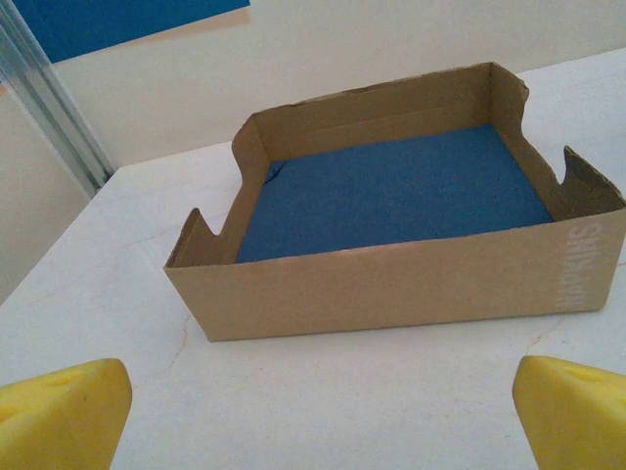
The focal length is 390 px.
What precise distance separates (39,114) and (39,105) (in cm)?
1.0

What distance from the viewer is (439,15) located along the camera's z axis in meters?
0.420

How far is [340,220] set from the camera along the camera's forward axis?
277 mm

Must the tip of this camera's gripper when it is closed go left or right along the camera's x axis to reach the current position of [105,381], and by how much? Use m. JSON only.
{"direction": "left", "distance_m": 0.048}

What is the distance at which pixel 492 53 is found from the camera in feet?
1.451

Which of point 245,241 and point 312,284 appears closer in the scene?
point 312,284

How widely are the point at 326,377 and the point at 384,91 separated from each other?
0.242 meters

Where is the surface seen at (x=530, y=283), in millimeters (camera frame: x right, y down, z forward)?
(96, 22, 169)

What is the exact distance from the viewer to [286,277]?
0.179 metres

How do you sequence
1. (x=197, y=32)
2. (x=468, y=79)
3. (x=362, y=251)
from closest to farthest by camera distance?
(x=362, y=251) → (x=468, y=79) → (x=197, y=32)

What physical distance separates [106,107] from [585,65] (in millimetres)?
551

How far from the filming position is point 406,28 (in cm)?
42.8

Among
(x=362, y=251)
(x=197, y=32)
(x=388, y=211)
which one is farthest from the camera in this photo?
(x=197, y=32)

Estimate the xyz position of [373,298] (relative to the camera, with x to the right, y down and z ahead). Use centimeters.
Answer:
(2.8, 3.0, 18.3)

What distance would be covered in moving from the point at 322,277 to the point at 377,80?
36.0 centimetres

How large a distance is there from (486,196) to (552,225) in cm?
11.1

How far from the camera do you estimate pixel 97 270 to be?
0.313 metres

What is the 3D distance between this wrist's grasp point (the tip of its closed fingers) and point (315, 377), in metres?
0.101

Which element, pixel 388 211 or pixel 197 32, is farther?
pixel 197 32

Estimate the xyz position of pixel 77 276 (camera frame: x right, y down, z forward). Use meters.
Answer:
(-0.194, 0.035, 0.314)

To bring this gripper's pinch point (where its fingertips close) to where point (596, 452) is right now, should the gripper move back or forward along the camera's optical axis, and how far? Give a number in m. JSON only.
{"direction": "back", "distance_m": 0.026}

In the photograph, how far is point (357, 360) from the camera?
7.47 inches

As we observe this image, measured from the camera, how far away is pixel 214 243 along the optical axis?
0.817 feet

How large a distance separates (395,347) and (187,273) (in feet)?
0.355

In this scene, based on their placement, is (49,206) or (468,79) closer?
(468,79)

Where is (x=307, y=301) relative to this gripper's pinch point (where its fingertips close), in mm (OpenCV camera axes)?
(-4, -2, 95)

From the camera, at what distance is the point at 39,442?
2.62 inches
